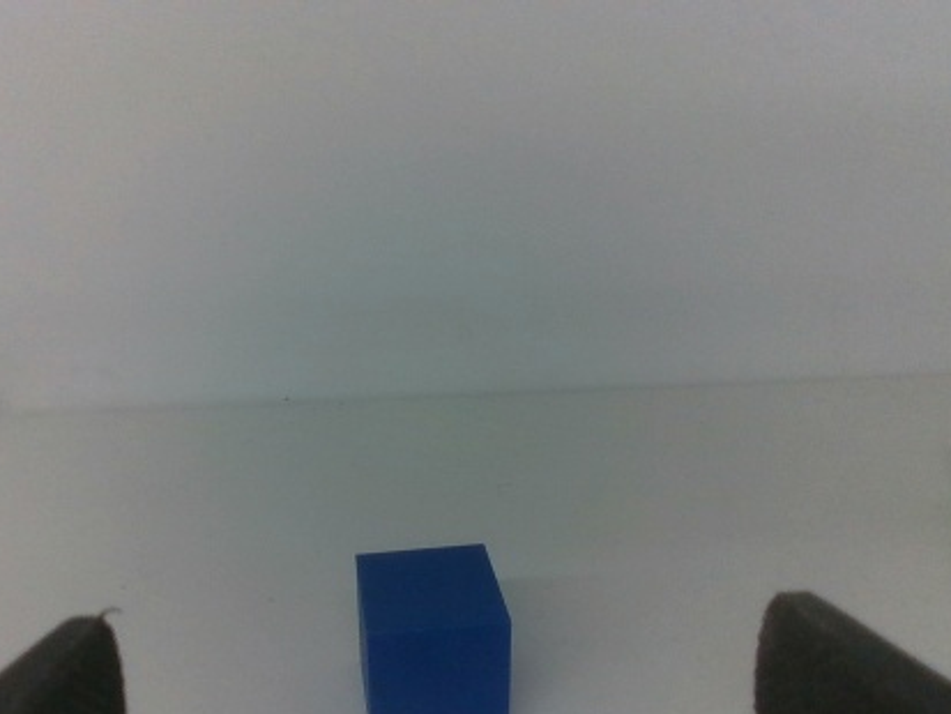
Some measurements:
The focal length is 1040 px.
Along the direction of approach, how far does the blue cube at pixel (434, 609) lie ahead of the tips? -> Around 210 millimetres
